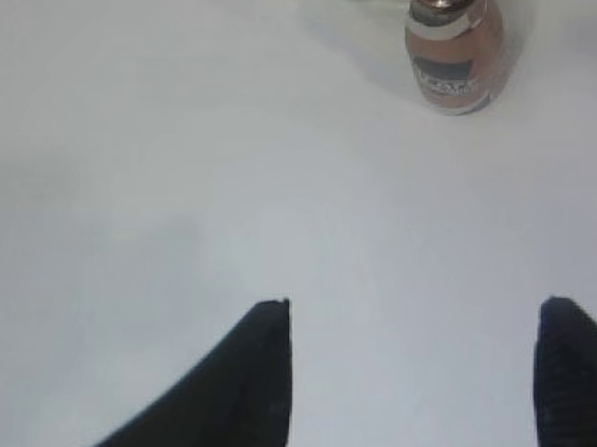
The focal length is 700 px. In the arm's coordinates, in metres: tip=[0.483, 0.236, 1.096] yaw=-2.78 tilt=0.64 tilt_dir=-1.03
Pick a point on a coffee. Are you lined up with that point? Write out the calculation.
Coffee: pixel (450, 23)
Where the gripper would land if it went straight down: (476, 353)
Error right in the image ≈ -0.005 m
Error up in the image ≈ 0.159 m
Image right, in the arm's axes = (cos(yaw), sin(yaw)) = (cos(-2.78), sin(-2.78)) = (-0.935, -0.354)
Image up, in the arm's axes = (-sin(yaw), cos(yaw)) = (0.354, -0.935)
Move = error right * image right + error up * image up = -0.005 * (-0.935, -0.354) + 0.159 * (0.354, -0.935) = (0.061, -0.147) m
Target = tip + move = (0.483, 0.236) + (0.061, -0.147) = (0.544, 0.089) m
Length of the move = sqrt(0.061^2 + (-0.147)^2) = 0.159 m
Lined up (within 0.02 m)? 0.159 >= 0.02, so no
